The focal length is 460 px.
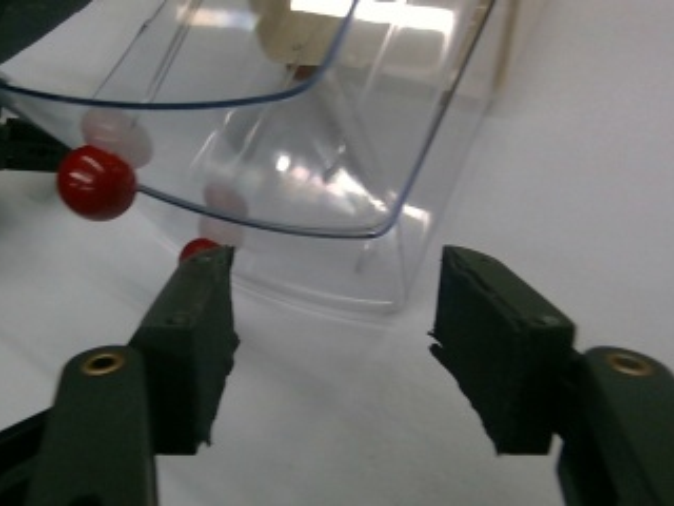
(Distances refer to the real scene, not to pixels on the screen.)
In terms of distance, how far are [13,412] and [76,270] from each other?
6.3 centimetres

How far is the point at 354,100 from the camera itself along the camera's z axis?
0.776 feet

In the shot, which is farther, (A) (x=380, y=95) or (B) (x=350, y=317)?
(A) (x=380, y=95)

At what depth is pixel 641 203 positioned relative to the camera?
18.0 cm

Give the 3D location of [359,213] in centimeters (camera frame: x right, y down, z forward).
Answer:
(0.9, -1.6, 19.3)

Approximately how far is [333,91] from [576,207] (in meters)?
0.129

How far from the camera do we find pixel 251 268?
0.184m

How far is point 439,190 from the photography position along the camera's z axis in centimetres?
19.6

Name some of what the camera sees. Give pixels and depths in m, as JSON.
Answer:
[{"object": "knob", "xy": [97, 182], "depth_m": 0.110}]

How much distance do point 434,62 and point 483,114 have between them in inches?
1.73

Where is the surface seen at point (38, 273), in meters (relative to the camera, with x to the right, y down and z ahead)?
(-0.136, 0.009, 0.198)

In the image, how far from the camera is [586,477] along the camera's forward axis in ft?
0.216

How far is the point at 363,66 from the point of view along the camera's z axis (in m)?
0.247

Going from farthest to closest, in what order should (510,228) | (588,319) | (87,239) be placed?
(87,239), (510,228), (588,319)

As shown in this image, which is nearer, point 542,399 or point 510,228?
point 542,399

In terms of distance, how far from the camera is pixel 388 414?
0.146m

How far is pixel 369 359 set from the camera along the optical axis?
0.515 ft

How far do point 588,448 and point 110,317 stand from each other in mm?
170
